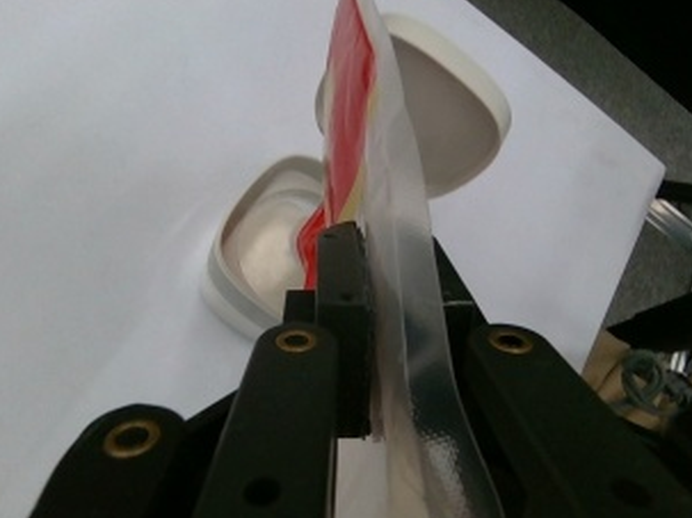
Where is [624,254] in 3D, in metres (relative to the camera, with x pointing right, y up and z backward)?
(0.229, 0.004, -0.418)

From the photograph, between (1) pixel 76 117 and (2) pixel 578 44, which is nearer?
(1) pixel 76 117

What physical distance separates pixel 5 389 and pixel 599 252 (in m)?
0.42

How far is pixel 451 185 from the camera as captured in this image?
0.21 meters

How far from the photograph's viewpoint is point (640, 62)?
1.23 metres

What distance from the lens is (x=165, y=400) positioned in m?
0.28

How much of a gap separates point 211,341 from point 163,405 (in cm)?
4.5

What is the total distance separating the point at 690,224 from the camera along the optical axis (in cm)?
139.0

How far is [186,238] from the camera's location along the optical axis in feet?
1.00

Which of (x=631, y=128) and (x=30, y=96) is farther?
(x=631, y=128)

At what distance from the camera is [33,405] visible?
0.26 meters

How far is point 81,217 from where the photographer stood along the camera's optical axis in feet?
0.94

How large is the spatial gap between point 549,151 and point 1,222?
396 millimetres

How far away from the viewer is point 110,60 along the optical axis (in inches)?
12.34

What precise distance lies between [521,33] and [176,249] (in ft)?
4.27

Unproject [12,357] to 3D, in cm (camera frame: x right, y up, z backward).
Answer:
(-18.1, -5.3, -25.9)
